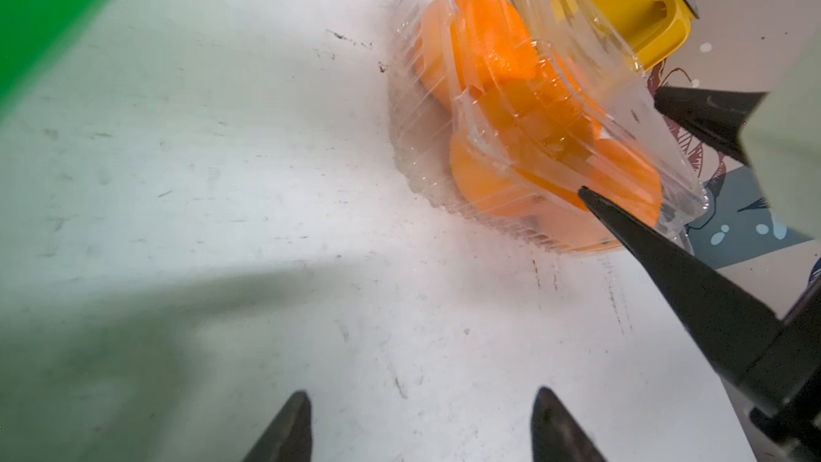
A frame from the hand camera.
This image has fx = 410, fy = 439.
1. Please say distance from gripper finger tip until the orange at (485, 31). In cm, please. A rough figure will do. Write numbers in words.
fifteen centimetres
